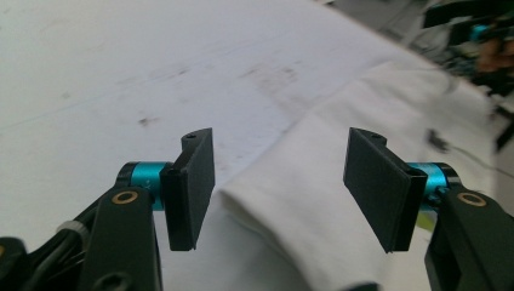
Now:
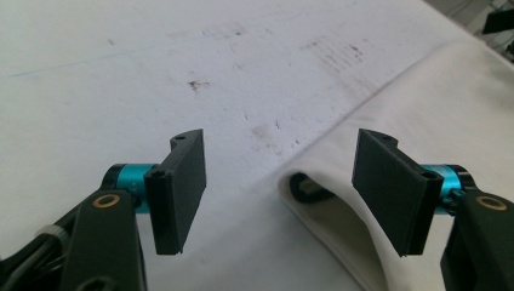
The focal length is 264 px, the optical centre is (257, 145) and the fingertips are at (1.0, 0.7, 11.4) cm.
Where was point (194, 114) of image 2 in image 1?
[145, 146]
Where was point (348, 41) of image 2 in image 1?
[282, 65]
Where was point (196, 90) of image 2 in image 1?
[147, 126]
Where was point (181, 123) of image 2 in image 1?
[134, 155]
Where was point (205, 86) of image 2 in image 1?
[154, 122]
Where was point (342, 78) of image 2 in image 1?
[278, 97]
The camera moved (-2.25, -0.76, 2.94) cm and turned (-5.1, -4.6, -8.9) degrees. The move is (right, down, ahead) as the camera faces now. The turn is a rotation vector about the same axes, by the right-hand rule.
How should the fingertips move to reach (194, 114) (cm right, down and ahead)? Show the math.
Match in image 1: (145, 146)
Lens distortion: small
Without the rotation = (145, 146) rotated by (5.1, 4.6, 8.9) degrees = (171, 107)
Disparity in x = 171 − 194 = -23 px
Pixels from centre = 171 − 257 = -86 px
Depth = (focal length × move right − pixels from centre × move ahead) ÷ disparity = (264 × (-2.25) − (-86) × 2.94) ÷ (-23) = (-594 − (-252.84)) ÷ (-23) = -341.16 ÷ (-23) = 14.8 cm
Right of the camera = (x − centre x) × depth ÷ focal length = (194 − 257) × 14.8 ÷ 264 = -3.5 cm
Down from the camera = (y − centre y) × depth ÷ focal length = (114 − 145) × 14.8 ÷ 264 = -1.7 cm
From the fingertips = (right, down, depth) − fingertips = (-3.5, -1.7, 14.8) − (1.0, 0.7, 11.4) = (-4.5, -2.4, 3.4) cm
Would closing now pinch that exact spot? no
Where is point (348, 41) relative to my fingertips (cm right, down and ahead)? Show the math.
Match in image 1: (282, 65)
Lens distortion: small
Without the rotation = (282, 65) rotated by (5.1, 4.6, 8.9) degrees = (319, 44)
Disparity in x = 319 − 348 = -29 px
Pixels from centre = 319 − 257 = 62 px
Depth = (focal length × move right − pixels from centre × move ahead) ÷ disparity = (264 × (-2.25) − 62 × 2.94) ÷ (-29) = (-594 − 182.28) ÷ (-29) = -776.28 ÷ (-29) = 26.8 cm
Right of the camera = (x − centre x) × depth ÷ focal length = (348 − 257) × 26.8 ÷ 264 = 9.2 cm
Down from the camera = (y − centre y) × depth ÷ focal length = (41 − 145) × 26.8 ÷ 264 = -10.6 cm
From the fingertips = (right, down, depth) − fingertips = (9.2, -10.6, 26.8) − (1.0, 0.7, 11.4) = (8.2, -11.3, 15.4) cm
Would closing now pinch that exact spot? no
